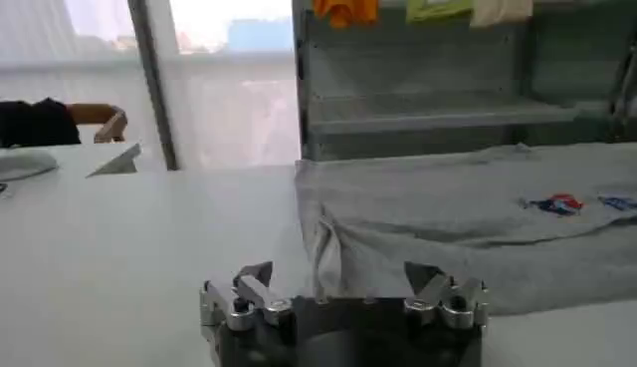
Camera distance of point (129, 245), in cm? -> Point (129, 245) sits about 33.3 cm away.
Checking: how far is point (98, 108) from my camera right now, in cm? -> I'd say 144.5 cm.
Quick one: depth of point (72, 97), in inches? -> That's 63.0 in.
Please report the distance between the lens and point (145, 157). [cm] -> 172.5 cm.
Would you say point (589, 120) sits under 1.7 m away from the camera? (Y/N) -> Y
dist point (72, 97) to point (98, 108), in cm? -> Straight line: 29.4 cm.
